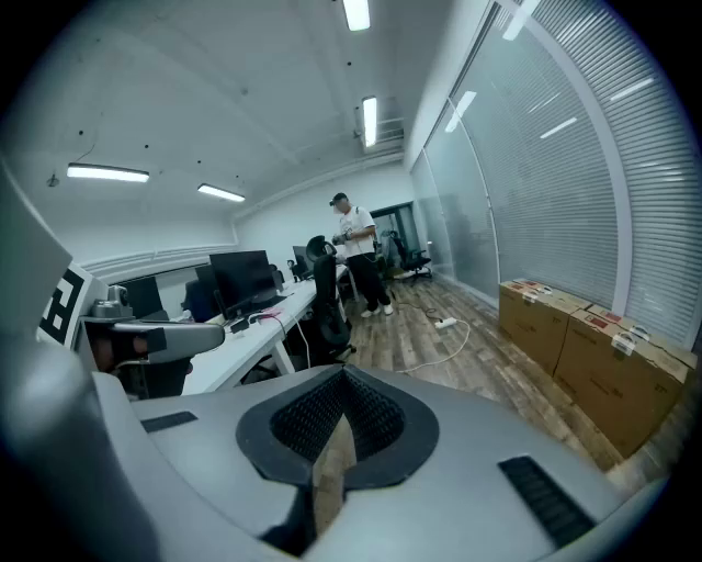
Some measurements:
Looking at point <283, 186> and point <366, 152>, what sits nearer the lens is point <366, 152>.
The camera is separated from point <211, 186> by 2.11m.
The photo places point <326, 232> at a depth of 3.82m.
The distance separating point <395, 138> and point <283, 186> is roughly 2.78m.
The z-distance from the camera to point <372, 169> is 3.41m.
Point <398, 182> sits 3.43m from the camera.
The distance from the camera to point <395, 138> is 2.71m.
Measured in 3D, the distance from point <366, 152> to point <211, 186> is 3.16m.
